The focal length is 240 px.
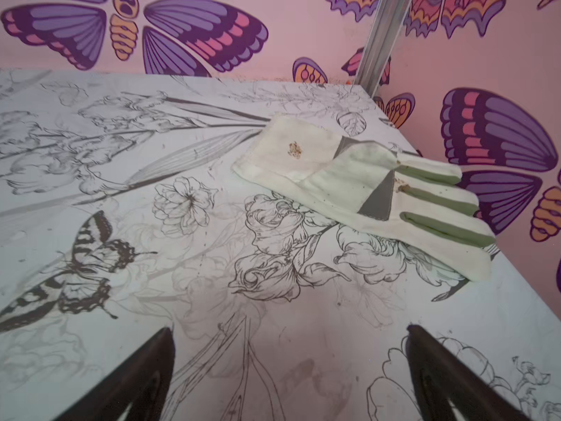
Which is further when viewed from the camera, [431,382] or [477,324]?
[477,324]

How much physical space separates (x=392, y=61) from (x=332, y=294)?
1.341 feet

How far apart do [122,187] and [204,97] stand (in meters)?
0.175

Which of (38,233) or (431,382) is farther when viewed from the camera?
(38,233)

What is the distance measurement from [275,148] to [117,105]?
20.1cm

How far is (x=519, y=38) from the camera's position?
0.229 metres

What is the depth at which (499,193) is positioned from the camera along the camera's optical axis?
261mm

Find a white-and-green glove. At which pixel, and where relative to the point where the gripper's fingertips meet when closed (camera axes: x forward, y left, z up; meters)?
(359, 189), offset (0.117, -0.068, 0.067)

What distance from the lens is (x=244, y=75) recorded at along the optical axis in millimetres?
412

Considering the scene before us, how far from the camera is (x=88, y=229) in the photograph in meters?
0.190

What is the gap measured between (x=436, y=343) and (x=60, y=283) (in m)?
0.216

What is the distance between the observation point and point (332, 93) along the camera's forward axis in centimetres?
38.9

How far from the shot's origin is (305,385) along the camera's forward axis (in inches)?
5.65

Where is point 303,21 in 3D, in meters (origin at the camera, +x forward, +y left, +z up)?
(0.375, -0.038, 0.284)

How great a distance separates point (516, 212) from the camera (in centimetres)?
24.7

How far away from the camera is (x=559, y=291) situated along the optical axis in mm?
219

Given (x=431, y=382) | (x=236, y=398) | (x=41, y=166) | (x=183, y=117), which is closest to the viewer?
(x=431, y=382)

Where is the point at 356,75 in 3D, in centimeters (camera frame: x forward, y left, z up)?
(45.2, -15.0, 24.6)
